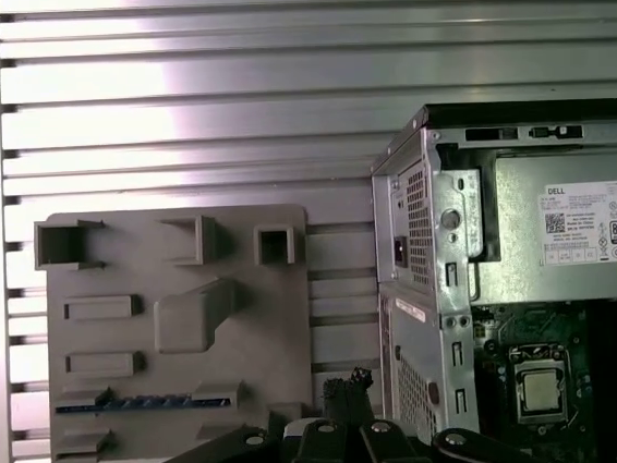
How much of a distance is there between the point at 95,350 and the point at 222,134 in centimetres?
21.0

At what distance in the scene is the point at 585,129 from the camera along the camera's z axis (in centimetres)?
21.2

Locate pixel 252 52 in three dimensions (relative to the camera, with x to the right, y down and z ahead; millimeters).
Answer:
(-49, -157, 379)

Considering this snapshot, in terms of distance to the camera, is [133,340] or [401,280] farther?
[133,340]

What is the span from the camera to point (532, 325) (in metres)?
0.36

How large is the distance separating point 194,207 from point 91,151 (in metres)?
0.10

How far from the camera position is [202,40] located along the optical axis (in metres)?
0.38

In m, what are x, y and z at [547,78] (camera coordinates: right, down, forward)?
(0.218, -0.139, 0.385)

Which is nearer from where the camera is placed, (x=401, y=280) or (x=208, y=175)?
(x=401, y=280)

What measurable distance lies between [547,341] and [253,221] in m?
0.27

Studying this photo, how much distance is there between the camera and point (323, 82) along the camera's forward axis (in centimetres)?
37.8

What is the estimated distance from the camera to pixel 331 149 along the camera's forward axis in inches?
14.83

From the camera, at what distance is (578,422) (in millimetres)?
358

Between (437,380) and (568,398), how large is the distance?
0.22 m

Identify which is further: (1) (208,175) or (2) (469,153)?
(1) (208,175)

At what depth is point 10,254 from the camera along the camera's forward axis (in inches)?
14.53

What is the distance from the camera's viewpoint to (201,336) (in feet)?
0.74
